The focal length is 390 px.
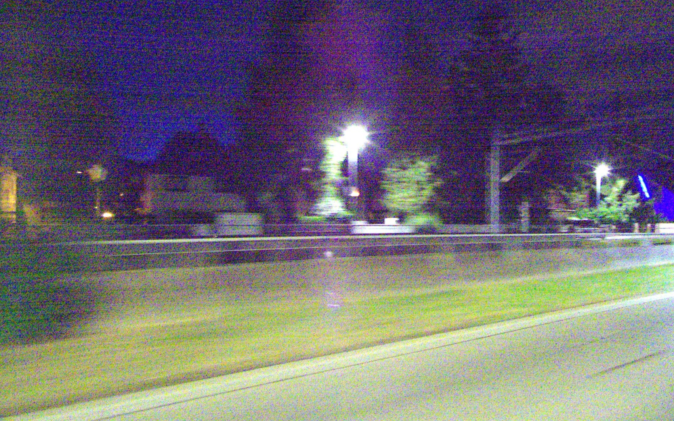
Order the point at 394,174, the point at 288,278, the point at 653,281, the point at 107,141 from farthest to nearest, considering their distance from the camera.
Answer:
the point at 394,174, the point at 107,141, the point at 653,281, the point at 288,278

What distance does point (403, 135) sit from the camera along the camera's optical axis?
27.4 metres

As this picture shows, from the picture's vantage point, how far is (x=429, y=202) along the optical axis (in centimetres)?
2687

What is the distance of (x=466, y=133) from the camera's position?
31.3m

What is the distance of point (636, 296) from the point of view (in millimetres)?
6860

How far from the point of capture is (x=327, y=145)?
861 inches

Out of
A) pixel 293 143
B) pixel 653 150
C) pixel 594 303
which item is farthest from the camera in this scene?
pixel 293 143

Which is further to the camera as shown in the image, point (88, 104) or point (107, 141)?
point (107, 141)

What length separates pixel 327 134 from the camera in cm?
2180

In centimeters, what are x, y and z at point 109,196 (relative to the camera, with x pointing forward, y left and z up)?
(1212, 700, 42)

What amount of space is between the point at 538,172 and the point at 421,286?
103 feet

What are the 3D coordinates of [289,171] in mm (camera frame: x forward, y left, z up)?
(22181, 2675, 2124)

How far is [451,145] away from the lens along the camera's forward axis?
2755cm

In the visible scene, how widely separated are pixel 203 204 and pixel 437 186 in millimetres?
20567

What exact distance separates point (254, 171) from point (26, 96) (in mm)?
17782

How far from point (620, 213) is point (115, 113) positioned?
46.2 meters

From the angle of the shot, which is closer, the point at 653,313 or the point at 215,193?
the point at 653,313

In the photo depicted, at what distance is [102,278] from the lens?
440cm

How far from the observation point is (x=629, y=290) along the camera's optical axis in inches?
285

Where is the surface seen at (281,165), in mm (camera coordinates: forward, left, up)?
(20969, 2951, 2305)

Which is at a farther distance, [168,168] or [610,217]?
[610,217]

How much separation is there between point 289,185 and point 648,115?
16.9 m

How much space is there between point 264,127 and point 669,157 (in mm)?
17004
